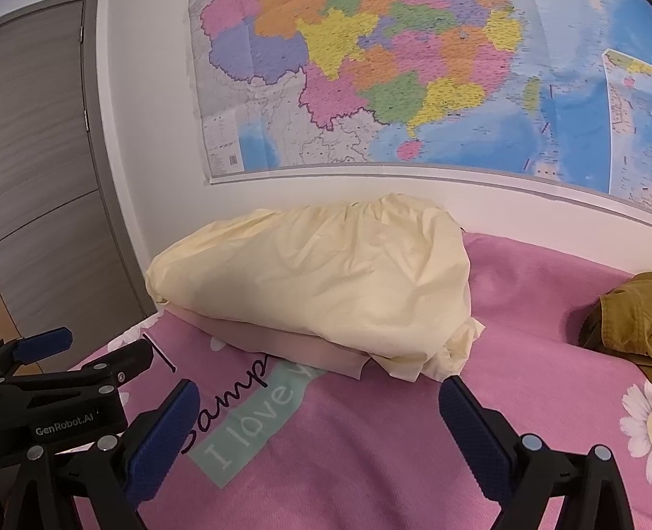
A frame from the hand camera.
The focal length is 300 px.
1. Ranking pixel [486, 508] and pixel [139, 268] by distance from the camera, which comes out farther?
pixel [139, 268]
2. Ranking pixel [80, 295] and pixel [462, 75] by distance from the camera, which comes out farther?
pixel [80, 295]
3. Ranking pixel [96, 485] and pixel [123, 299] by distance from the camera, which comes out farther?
pixel [123, 299]
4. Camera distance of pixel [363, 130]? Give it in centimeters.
38.4 cm
